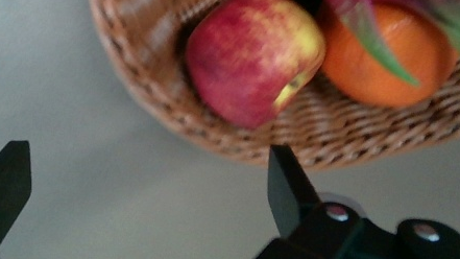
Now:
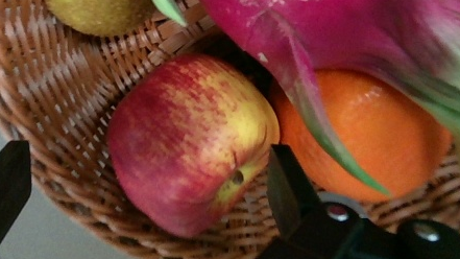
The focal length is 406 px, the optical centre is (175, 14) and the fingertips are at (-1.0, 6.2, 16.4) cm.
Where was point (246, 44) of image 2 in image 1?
out of view
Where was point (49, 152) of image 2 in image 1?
[141, 59]
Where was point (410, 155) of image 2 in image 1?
[427, 69]
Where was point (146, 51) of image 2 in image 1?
out of view
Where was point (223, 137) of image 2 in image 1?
[292, 47]
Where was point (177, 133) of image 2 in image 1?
[256, 43]
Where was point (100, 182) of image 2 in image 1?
[177, 85]
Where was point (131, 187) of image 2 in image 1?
[214, 85]
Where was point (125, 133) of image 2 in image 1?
[210, 44]
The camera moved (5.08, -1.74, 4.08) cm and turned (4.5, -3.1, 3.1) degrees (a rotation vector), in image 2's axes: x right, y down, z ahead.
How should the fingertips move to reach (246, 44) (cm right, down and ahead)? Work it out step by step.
Match in image 1: out of view, so can't triangulate
Depth by eye ≈ 14.6 cm
Right of the camera = (x − centre x) × depth ÷ focal length = (246 − 175) × 14.6 ÷ 406 = 2.6 cm
Down from the camera = (y − centre y) × depth ÷ focal length = (44 − 14) × 14.6 ÷ 406 = 1.1 cm
Offset = (right, down, depth) − fingertips = (2.6, 1.1, 14.6) − (-1.0, 6.2, 16.4) = (3.6, -5.1, -1.8) cm
Between the fingers? no
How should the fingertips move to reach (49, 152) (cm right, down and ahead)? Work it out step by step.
Match in image 1: (141, 59)
Lens distortion: small
Corrected for the turn = (141, 59) rotated by (-4.5, 3.1, -3.1) degrees = (166, 93)
Disparity in x = 166 − 49 = 117 px
Pixels from centre = 166 − 175 = -9 px
Depth = (focal length × move right − pixels from centre × move ahead) ÷ disparity = (406 × 5.08 − (-9) × 4.08) ÷ 117 = (2062.48 − (-36.72)) ÷ 117 = 2099.2 ÷ 117 = 17.9 cm
Right of the camera = (x − centre x) × depth ÷ focal length = (49 − 175) × 17.9 ÷ 406 = -5.6 cm
Down from the camera = (y − centre y) × depth ÷ focal length = (152 − 14) × 17.9 ÷ 406 = 6.1 cm
Offset = (right, down, depth) − fingertips = (-5.6, 6.1, 17.9) − (-1.0, 6.2, 16.4) = (-4.6, -0.1, 1.5) cm
Between the fingers? maybe
